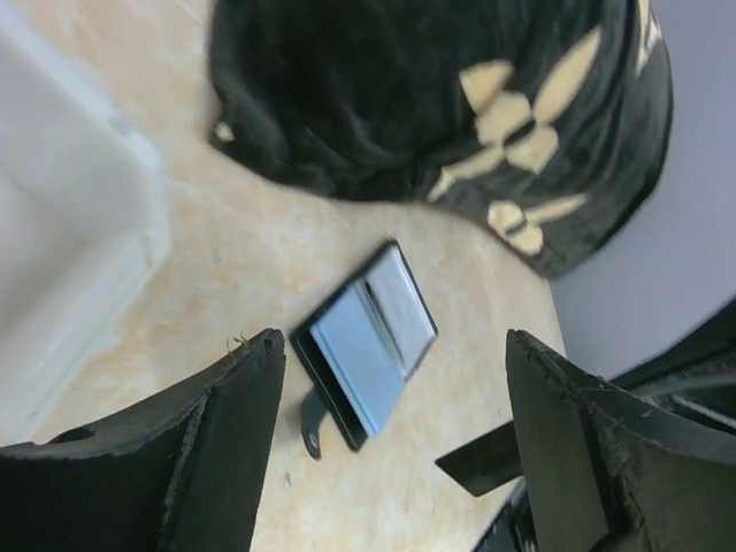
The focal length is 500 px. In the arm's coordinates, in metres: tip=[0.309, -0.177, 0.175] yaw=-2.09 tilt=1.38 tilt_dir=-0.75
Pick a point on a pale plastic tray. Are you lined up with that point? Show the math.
Pale plastic tray: pixel (35, 227)
Spot straight below the gripper: (140, 397)
Gap right in the picture ≈ -0.065 m
Gap up in the picture ≈ 0.065 m
Picture right, in the arm's axes = (cos(yaw), sin(yaw)) = (cos(-2.09), sin(-2.09)) = (-0.496, -0.868)
Picture up, in the arm's axes = (-sin(yaw), cos(yaw)) = (0.868, -0.496)
Move = gap right × picture right + gap up × picture up = -0.065 × (-0.496, -0.868) + 0.065 × (0.868, -0.496) = (0.089, 0.024) m
New position = tip + move = (0.309, -0.177) + (0.089, 0.024) = (0.398, -0.153) m
Distance to move = √(0.089² + 0.024²) = 0.092 m
Lined up (within 0.02 m)? 0.092 ≥ 0.02, so no
